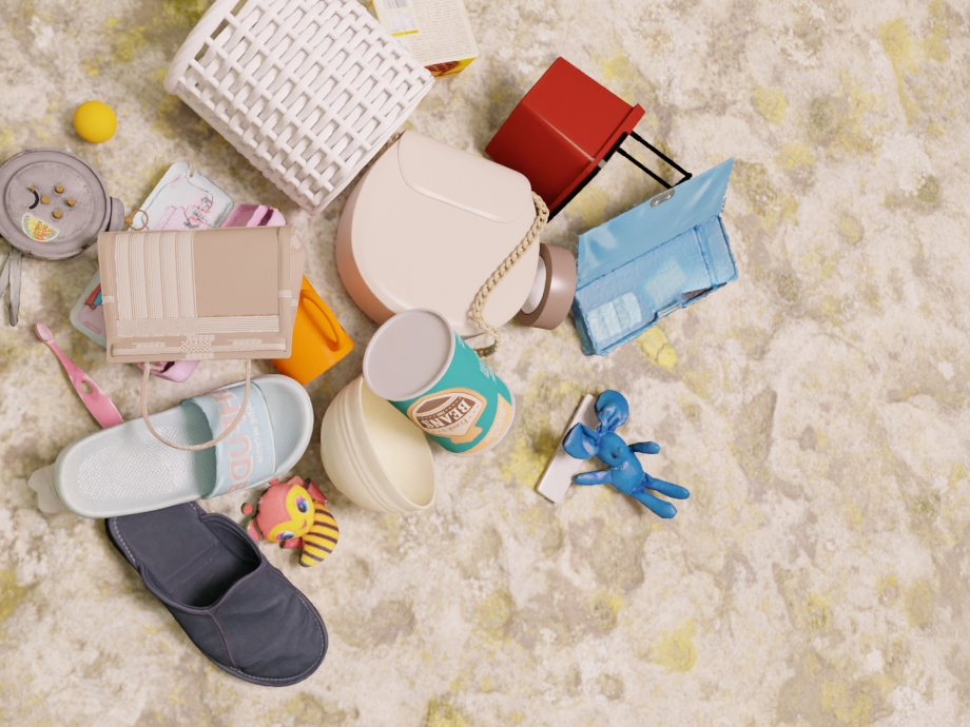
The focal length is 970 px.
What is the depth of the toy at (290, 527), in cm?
97.7
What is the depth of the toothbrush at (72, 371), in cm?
92.6
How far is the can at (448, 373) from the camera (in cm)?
98.1
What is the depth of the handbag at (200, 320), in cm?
86.2
